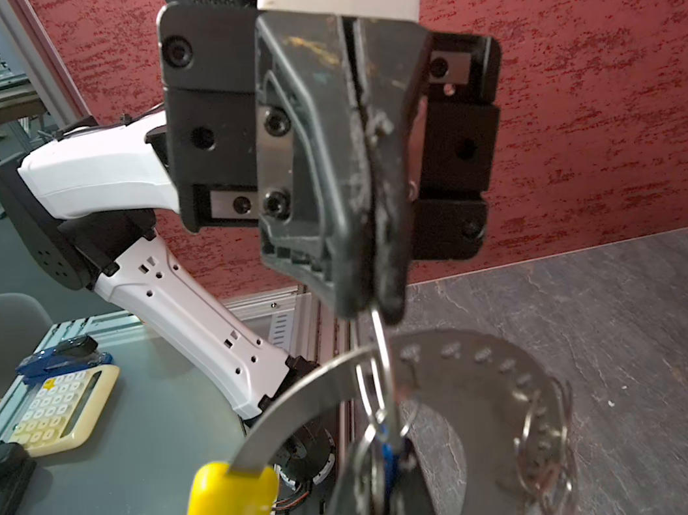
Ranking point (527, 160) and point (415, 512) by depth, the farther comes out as point (527, 160).
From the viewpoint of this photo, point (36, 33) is fifty-six centimetres away.
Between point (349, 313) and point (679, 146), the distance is eighty-one centimetres.
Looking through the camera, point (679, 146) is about sixty-five centimetres away.
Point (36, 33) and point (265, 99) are sixty-three centimetres apart.
